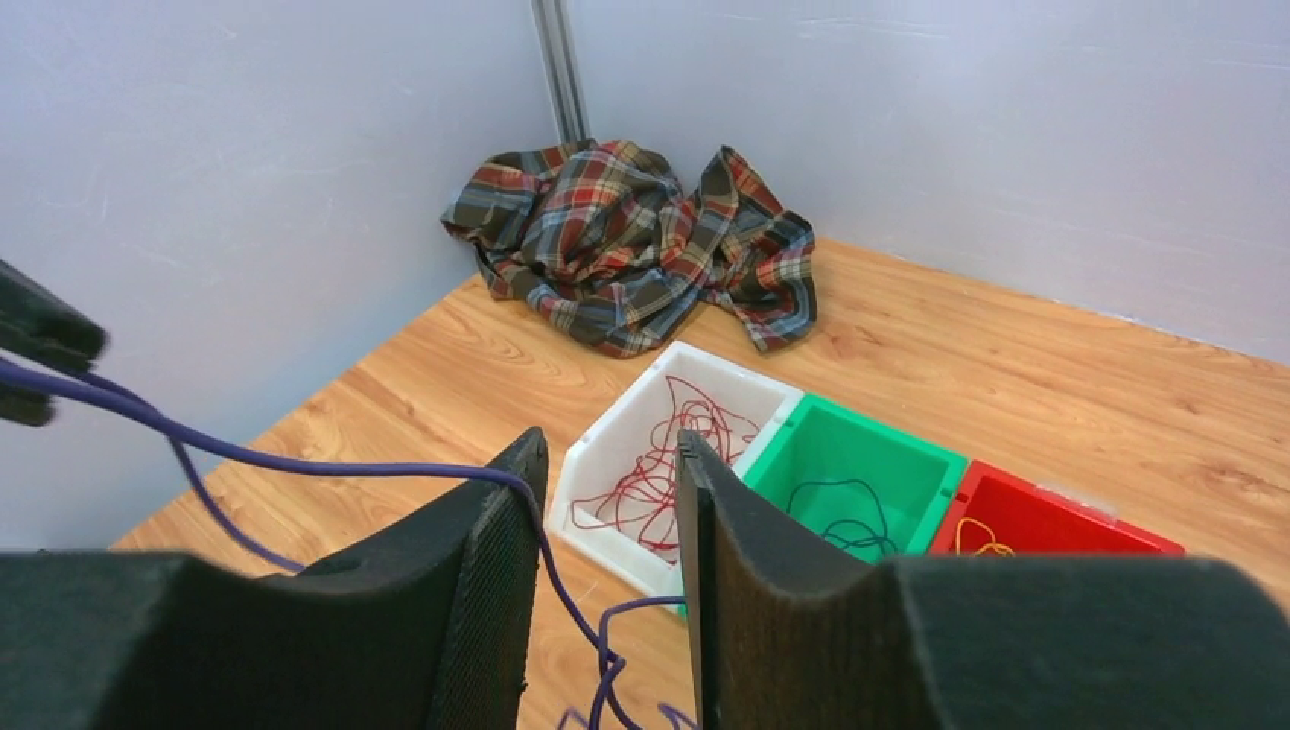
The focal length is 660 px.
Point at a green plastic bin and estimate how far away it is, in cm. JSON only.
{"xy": [861, 478], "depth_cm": 49.6}
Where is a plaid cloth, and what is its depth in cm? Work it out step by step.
Pixel: (603, 247)
Edges: (476, 252), (815, 243)
Apparent size = sqrt((815 - 476)**2 + (252 - 243)**2) = 339 px
Real size ~ 38.7 cm
Distance from the camera = focal length * real size / apparent size = 660 * 38.7 / 339 = 75.3 cm
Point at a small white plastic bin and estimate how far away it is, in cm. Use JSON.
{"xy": [755, 396], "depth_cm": 51.6}
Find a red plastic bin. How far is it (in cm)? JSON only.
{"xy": [1041, 523], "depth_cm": 41.7}
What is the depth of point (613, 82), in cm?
81.8
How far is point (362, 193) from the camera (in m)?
0.699
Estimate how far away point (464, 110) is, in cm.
76.3
